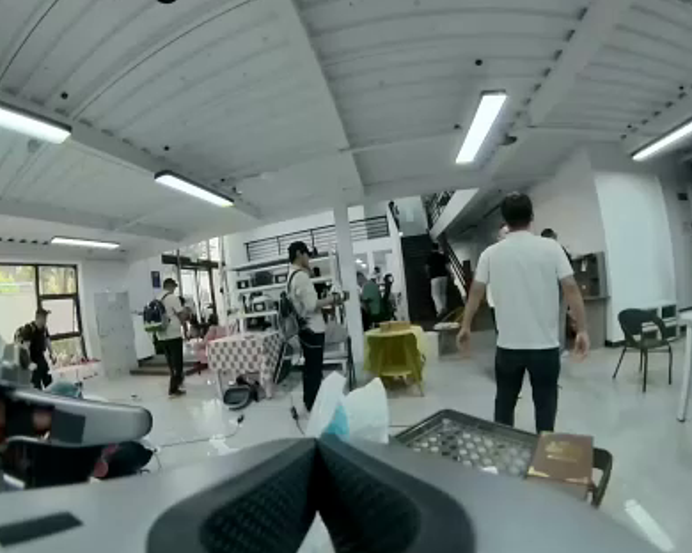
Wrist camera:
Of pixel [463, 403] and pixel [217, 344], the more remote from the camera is pixel [217, 344].
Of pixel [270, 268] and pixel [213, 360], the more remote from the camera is pixel [270, 268].
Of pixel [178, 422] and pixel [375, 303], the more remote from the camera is pixel [375, 303].
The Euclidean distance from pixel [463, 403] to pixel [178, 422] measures 2.9m.
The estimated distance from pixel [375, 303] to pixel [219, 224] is 3.3m.
